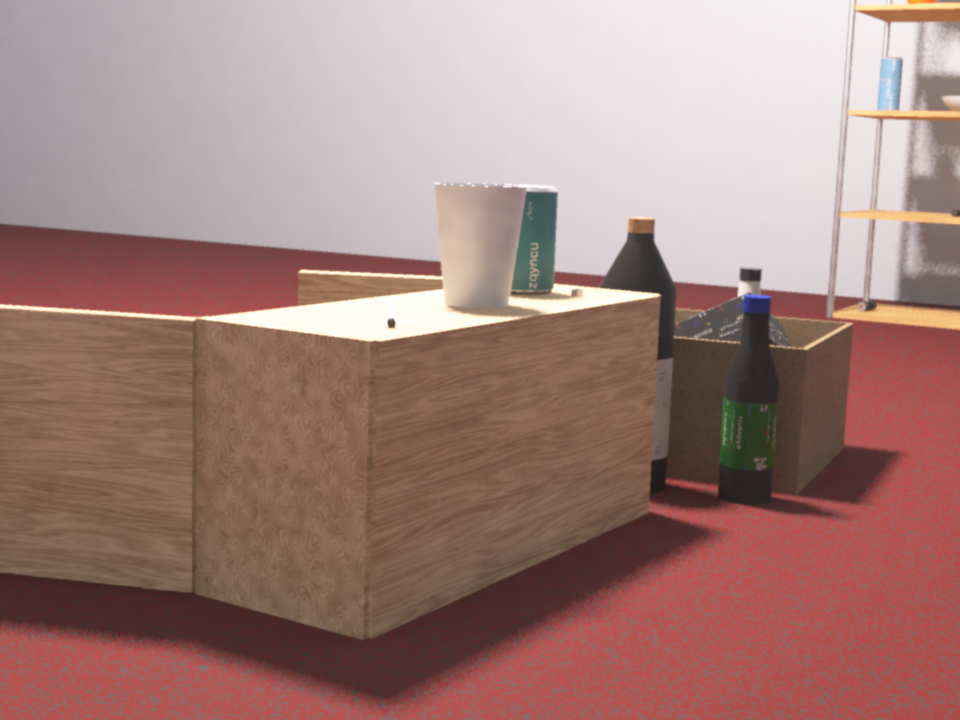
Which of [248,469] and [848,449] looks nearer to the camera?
[248,469]

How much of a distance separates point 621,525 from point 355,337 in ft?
1.61

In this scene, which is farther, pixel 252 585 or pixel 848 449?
pixel 848 449

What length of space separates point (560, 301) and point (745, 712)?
0.52 metres

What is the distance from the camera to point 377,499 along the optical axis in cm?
107.6

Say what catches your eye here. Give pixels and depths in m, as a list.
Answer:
- cup (478, 241): 1.276 m

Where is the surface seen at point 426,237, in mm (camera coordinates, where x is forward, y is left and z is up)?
(4672, 180, 412)

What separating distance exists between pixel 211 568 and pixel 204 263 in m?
3.19

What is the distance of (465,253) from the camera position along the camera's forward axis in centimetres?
128.1

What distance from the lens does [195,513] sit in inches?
46.13

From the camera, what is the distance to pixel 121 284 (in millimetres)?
3588

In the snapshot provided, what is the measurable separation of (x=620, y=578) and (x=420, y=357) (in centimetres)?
31.3

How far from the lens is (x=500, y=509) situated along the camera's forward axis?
4.055 feet

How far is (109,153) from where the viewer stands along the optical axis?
5.38 m

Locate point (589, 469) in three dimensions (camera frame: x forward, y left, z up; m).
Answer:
(1.373, -0.108, -0.108)

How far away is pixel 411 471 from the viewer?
1111mm

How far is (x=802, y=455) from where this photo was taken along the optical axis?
1616mm

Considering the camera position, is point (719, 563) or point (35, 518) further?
point (719, 563)
